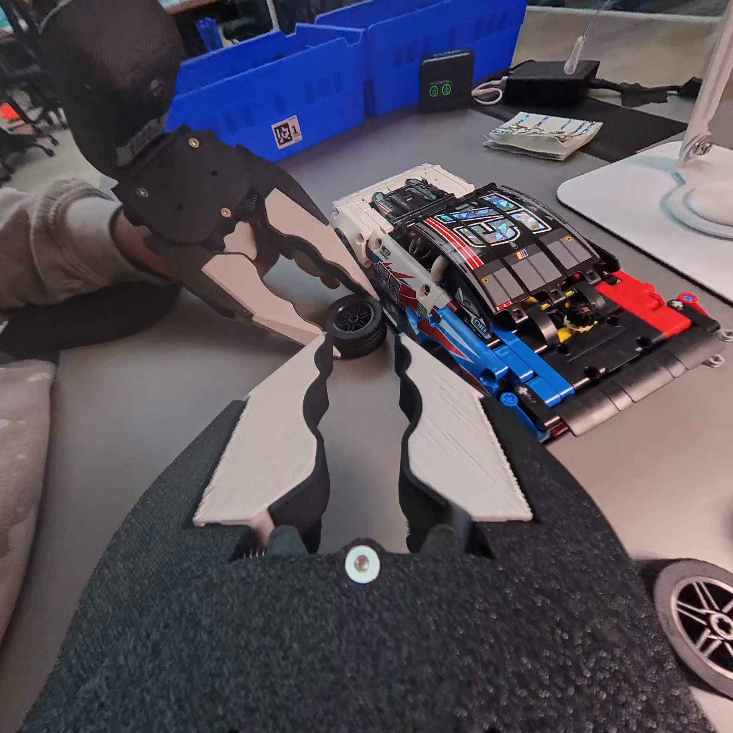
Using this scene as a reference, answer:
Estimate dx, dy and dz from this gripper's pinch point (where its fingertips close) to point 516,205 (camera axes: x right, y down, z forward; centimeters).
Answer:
(9.1, -8.3, 3.4)

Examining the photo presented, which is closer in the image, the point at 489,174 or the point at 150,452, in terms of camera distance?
the point at 150,452

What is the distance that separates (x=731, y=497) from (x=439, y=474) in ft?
0.581

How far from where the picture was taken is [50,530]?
192 mm

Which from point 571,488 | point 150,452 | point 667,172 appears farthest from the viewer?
point 667,172

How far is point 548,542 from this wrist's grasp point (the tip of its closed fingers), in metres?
0.111

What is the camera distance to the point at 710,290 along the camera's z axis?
0.701 ft

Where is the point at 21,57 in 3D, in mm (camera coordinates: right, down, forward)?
(-3560, -3182, 3170)

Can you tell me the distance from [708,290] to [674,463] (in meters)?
0.142

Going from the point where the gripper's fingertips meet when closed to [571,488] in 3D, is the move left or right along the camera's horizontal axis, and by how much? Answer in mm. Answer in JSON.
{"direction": "right", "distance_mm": 45}

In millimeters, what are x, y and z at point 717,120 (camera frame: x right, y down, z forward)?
(382, -268, 335)

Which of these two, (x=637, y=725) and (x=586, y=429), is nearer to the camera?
(x=637, y=725)

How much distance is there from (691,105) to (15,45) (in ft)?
18.119

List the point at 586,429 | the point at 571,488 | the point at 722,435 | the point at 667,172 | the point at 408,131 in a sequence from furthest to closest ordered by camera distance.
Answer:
1. the point at 408,131
2. the point at 667,172
3. the point at 722,435
4. the point at 586,429
5. the point at 571,488

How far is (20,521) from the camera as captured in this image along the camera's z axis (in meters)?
0.180

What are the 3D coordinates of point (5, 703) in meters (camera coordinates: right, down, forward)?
(-0.171, 0.160, 0.146)

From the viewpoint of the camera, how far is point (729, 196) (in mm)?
246

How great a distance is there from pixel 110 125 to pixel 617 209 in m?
0.362

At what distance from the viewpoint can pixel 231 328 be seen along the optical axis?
0.891ft

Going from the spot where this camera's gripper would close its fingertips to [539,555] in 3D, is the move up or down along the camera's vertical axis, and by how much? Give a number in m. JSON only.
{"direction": "down", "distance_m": 0.049}

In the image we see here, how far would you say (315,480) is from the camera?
0.231 ft

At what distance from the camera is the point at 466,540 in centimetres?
6.5

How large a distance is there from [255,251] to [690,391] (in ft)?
0.951

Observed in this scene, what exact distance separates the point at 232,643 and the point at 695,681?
172mm

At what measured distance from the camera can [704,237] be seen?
23.7 centimetres

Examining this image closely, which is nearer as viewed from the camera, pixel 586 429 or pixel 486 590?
pixel 486 590

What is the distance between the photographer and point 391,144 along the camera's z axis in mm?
433
